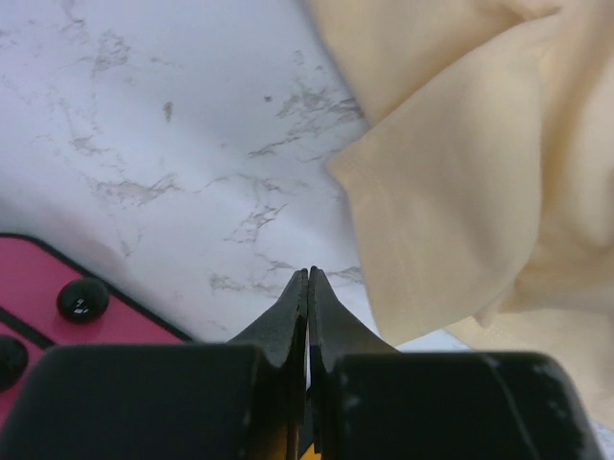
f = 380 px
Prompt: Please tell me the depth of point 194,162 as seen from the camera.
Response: 22.0 cm

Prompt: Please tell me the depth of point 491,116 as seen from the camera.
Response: 14.4 cm

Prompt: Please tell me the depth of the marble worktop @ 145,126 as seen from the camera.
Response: 21.9 cm

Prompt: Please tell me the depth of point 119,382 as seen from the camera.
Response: 3.2 cm

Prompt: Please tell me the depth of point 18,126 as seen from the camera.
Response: 24.8 cm

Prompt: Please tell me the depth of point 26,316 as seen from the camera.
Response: 23.5 cm

